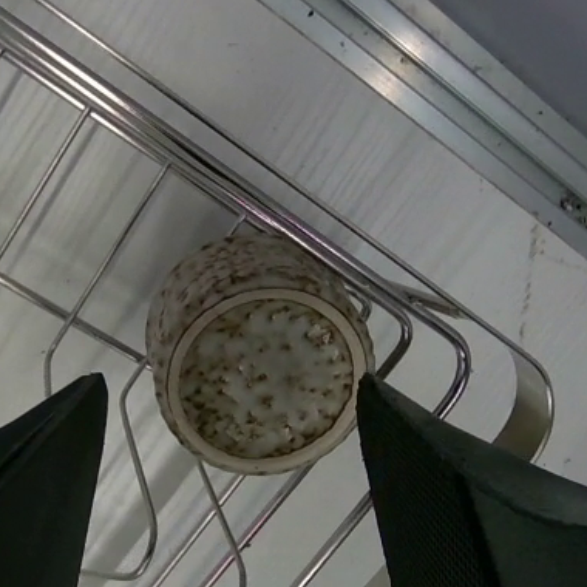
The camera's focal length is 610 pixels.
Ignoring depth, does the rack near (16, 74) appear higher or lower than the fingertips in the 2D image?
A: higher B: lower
A: higher
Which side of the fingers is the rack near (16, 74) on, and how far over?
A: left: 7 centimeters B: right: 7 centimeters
A: left: 7 centimeters
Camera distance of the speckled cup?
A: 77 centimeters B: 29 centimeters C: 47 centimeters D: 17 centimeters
D: 17 centimeters
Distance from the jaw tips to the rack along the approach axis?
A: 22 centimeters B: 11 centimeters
B: 11 centimeters
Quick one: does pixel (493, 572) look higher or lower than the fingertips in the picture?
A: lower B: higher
A: lower
